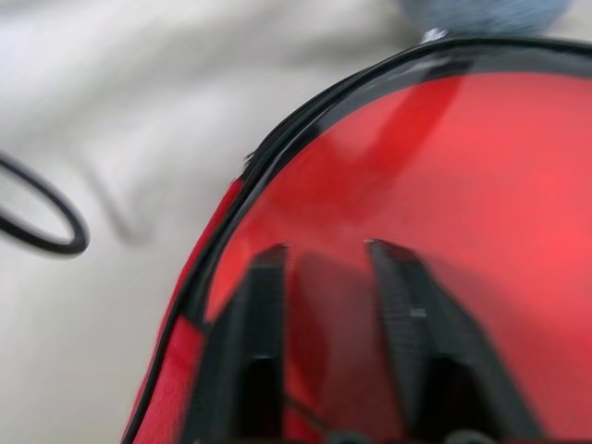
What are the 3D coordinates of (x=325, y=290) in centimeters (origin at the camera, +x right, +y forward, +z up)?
(0.9, 9.8, -1.9)

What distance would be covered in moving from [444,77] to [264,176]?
7.7 centimetres

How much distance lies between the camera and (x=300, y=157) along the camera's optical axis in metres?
0.121

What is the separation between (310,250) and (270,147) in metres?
0.037

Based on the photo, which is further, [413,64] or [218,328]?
[413,64]

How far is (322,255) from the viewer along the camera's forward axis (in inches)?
4.14

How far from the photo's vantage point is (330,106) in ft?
0.418

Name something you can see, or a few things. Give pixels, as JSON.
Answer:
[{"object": "small grey-and-white plush round pouch", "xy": [487, 14]}, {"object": "soft black paddle-shaped case", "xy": [444, 185]}]

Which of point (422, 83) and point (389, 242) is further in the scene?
point (422, 83)

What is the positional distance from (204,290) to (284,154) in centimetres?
5.1

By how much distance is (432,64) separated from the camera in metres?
0.136

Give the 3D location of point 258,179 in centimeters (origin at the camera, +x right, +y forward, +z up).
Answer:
(-1.0, 11.6, 1.3)

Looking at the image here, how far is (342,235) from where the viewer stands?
108 mm

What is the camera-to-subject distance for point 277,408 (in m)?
0.067

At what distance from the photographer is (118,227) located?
16.6 centimetres

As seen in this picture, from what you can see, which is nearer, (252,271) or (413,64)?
(252,271)

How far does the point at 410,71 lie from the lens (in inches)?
5.31

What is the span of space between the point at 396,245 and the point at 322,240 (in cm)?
2.3
